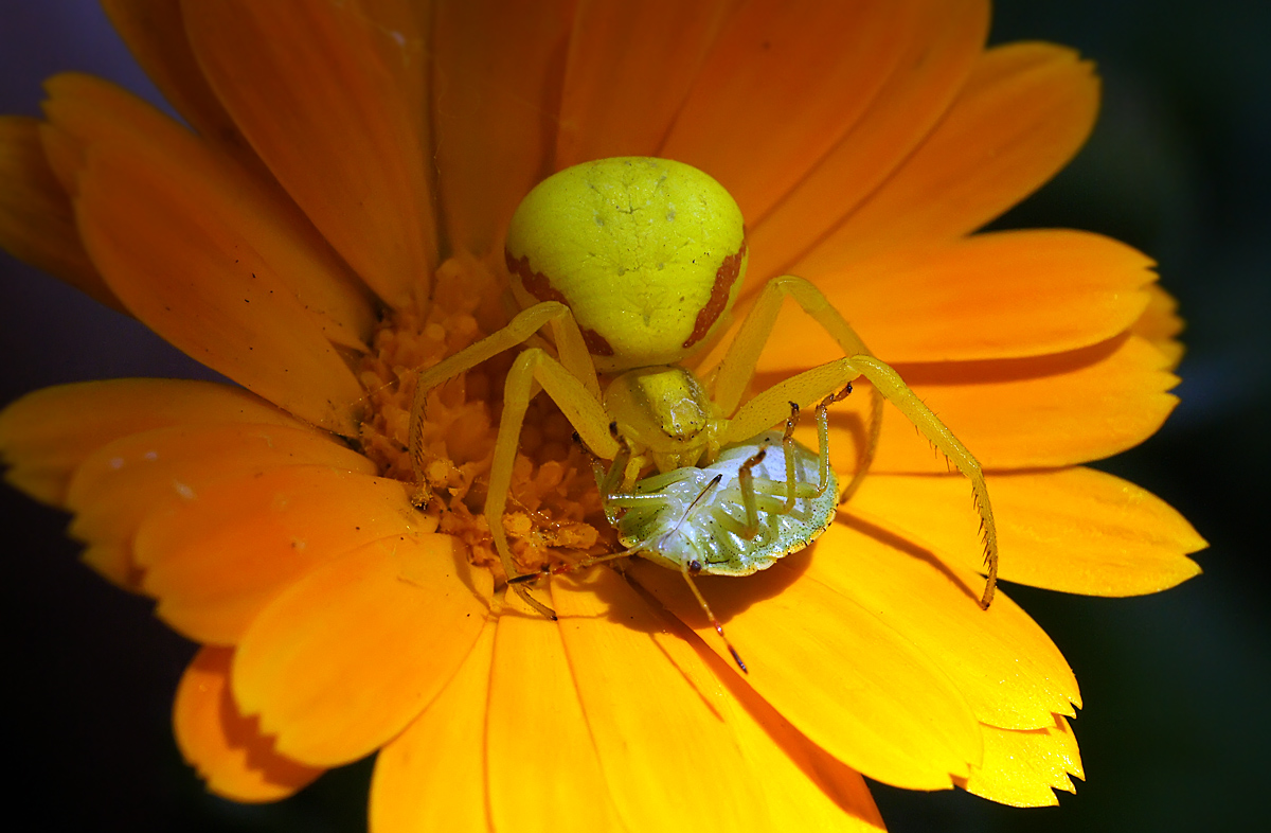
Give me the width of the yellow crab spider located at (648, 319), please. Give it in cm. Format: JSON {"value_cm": 1.4}
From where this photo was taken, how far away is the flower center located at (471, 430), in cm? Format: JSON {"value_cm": 3.8}
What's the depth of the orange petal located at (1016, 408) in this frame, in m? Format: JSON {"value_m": 0.040}
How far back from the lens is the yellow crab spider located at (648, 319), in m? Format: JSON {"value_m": 0.037}
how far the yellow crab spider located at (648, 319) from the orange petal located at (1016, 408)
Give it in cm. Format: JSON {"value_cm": 1.2}
